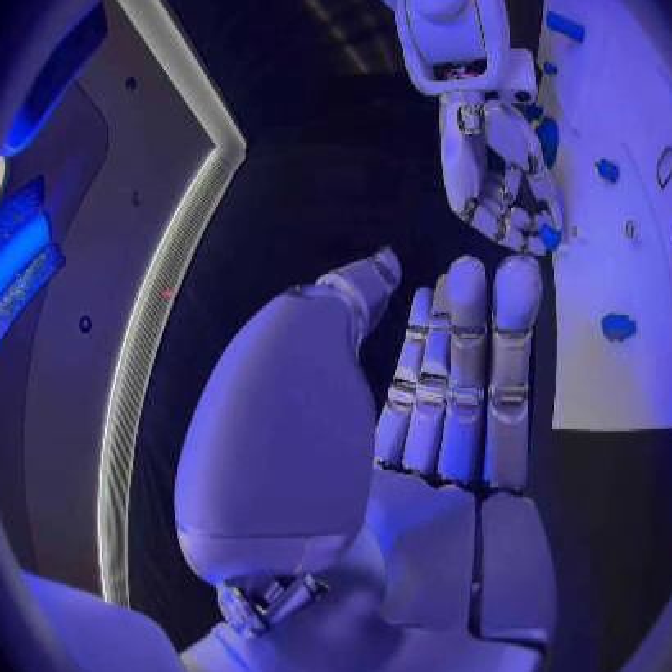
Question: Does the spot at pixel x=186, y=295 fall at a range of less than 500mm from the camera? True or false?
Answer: false

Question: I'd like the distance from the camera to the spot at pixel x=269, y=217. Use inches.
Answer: approximately 47.2in

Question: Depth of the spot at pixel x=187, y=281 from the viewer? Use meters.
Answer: approximately 1.333m

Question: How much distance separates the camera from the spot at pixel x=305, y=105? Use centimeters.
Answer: approximately 135.3cm

